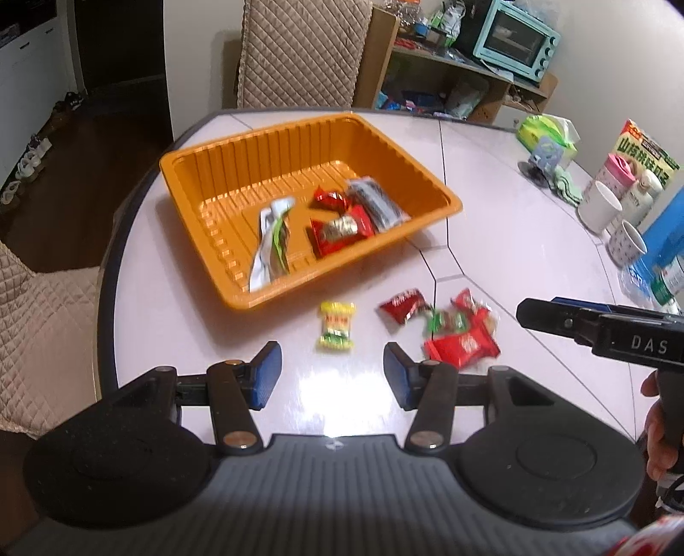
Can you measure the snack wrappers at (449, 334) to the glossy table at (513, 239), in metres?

roughly 0.228 metres

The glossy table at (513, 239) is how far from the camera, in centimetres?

Estimated at 43.0 centimetres.

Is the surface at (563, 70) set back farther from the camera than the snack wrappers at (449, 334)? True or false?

True

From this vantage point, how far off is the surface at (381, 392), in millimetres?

Looks like 267 millimetres.

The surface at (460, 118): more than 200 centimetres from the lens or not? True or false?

False

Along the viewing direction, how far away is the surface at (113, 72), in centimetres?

Depth: 185.1 centimetres.

